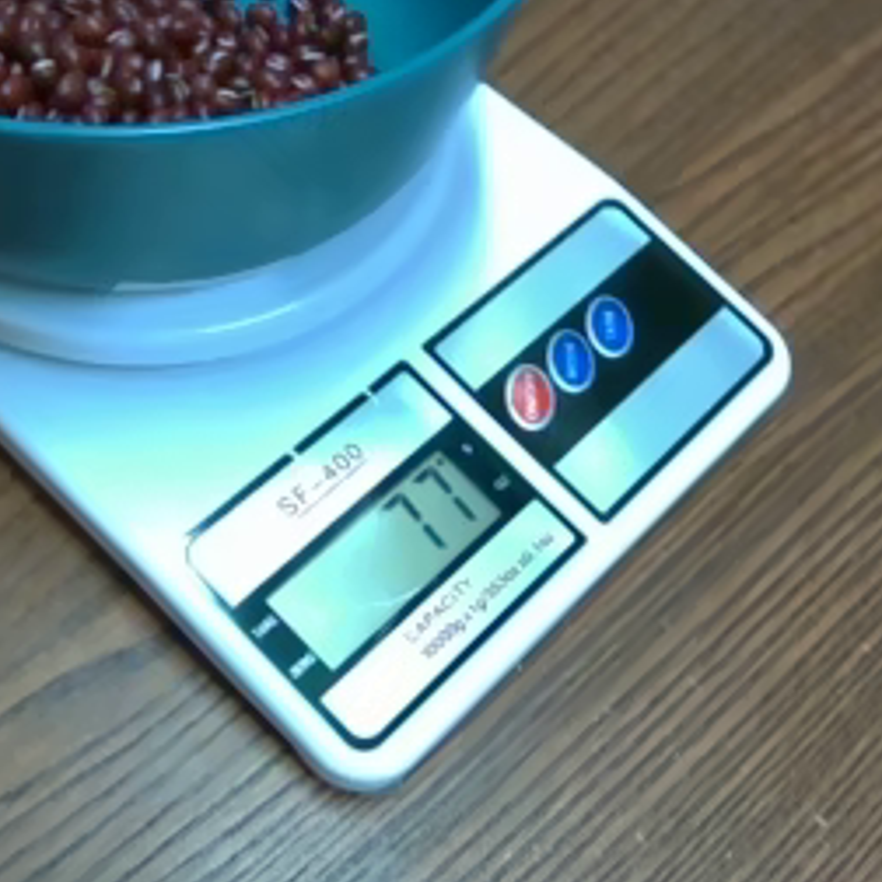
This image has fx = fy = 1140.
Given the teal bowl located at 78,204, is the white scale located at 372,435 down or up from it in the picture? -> down
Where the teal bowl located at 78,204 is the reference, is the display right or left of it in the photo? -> right
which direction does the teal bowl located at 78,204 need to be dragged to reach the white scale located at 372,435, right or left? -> right
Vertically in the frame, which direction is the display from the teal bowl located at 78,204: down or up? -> down
